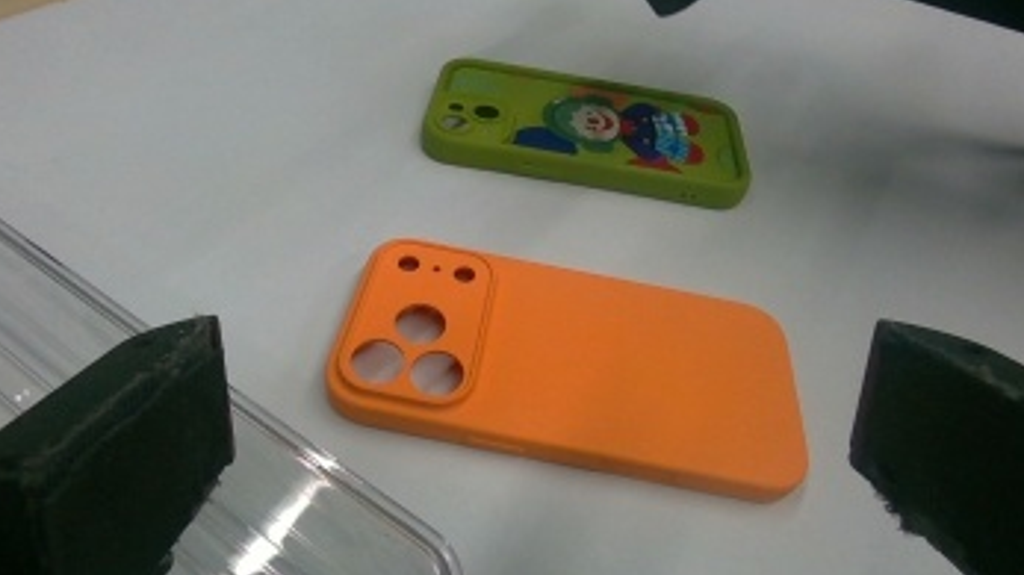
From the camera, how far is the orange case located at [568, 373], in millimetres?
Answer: ~210 millimetres
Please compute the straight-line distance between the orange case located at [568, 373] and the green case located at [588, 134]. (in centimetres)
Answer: ~14.0 centimetres
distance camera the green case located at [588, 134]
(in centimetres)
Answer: ~30.2 centimetres
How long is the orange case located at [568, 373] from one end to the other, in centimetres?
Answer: ~15.3 centimetres
